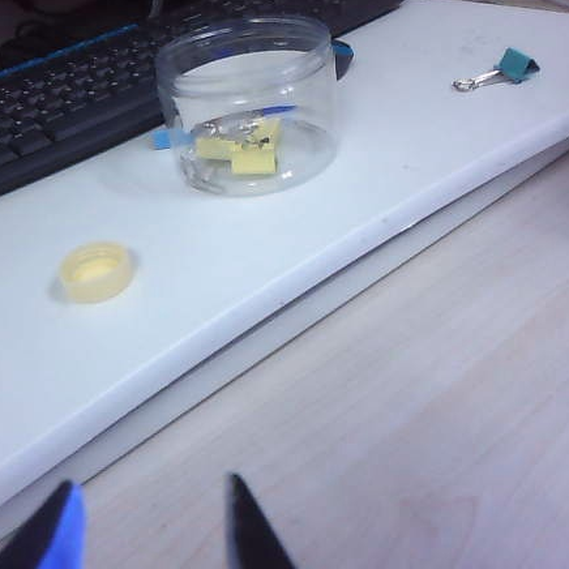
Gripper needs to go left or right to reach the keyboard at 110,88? Left, judging by the image.
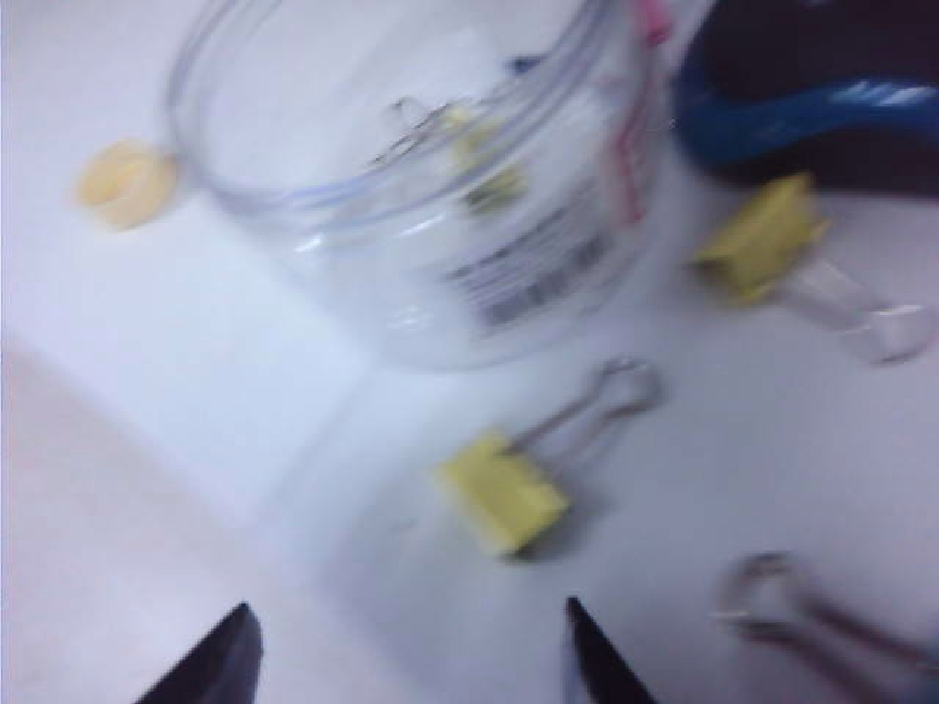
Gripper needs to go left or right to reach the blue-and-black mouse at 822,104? Right, judging by the image.
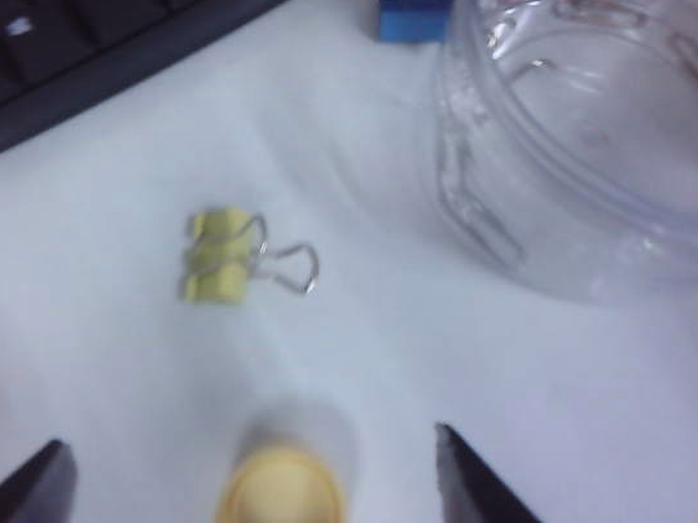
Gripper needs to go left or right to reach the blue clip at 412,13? Right, judging by the image.
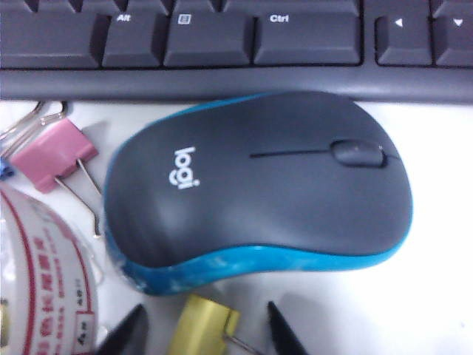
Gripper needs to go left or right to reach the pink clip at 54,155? Left, judging by the image.
